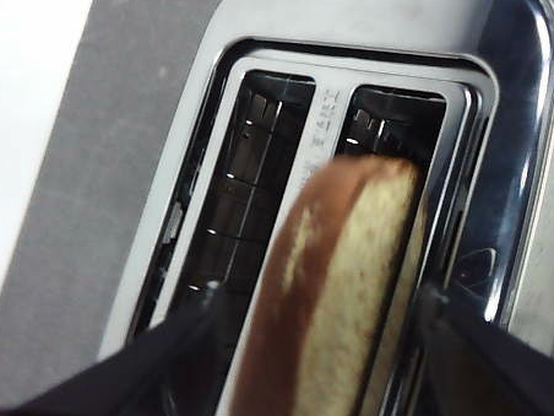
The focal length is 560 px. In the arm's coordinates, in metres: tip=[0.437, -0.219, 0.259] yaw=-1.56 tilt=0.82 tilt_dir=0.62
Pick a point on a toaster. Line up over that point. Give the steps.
Toaster: pixel (422, 55)
Spot straight below the gripper: (420, 313)
Error right in the picture ≈ 0.007 m
Error up in the picture ≈ 0.092 m
Picture right, in the arm's axes = (cos(yaw), sin(yaw)) = (cos(-1.56), sin(-1.56)) = (0.011, -1.000)
Picture up, in the arm's axes = (-sin(yaw), cos(yaw)) = (1.000, 0.011)
Move = error right · picture right + error up · picture up = 0.007 · (0.011, -1.000) + 0.092 · (1.000, 0.011) = (0.092, -0.006) m
Goal = tip + move = (0.437, -0.219) + (0.092, -0.006) = (0.529, -0.225) m
Distance to move = √(0.092² + (-0.006)²) = 0.092 m
Lined up already (within 0.02 m)? 0.092 ≥ 0.02, so no
